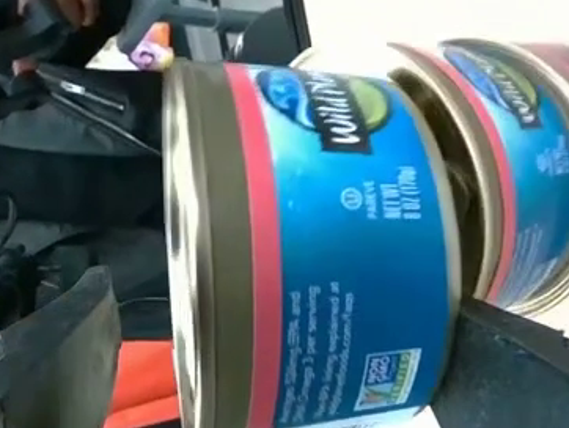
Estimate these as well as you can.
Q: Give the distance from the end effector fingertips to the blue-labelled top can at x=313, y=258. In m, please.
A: 0.031 metres
